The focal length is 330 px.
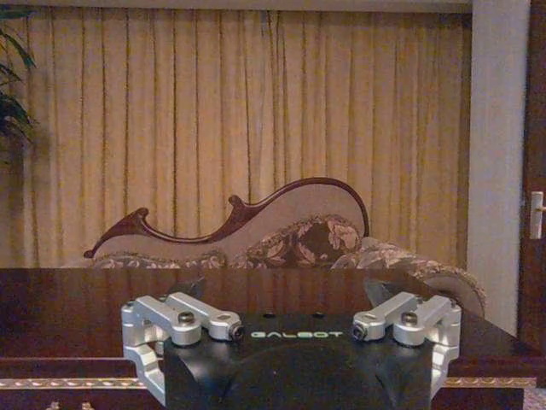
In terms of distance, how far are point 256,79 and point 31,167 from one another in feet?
5.924

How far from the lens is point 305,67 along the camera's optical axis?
251.4 centimetres

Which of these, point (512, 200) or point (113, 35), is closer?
point (512, 200)

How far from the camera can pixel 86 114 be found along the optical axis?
2.462 m

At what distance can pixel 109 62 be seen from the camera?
2.451 metres

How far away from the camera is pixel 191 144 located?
8.202 ft

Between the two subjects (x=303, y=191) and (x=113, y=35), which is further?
(x=113, y=35)

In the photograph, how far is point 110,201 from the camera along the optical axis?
2515mm

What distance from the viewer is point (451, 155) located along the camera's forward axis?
100.89 inches

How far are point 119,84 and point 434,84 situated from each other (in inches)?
93.67

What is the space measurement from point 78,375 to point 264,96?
2.345 m

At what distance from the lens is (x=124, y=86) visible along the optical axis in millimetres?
2461

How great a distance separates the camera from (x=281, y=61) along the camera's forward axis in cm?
250.7

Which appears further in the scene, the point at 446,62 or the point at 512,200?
the point at 446,62

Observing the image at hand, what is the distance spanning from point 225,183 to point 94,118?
1088 millimetres

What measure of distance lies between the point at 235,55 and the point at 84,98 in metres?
1.172

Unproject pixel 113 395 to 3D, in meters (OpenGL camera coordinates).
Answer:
(-0.193, -0.233, -0.409)

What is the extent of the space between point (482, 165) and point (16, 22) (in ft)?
11.006

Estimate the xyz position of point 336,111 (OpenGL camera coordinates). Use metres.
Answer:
(0.509, 0.728, -2.535)

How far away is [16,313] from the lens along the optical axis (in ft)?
1.789

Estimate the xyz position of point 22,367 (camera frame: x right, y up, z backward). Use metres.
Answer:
(-0.302, -0.197, -0.404)
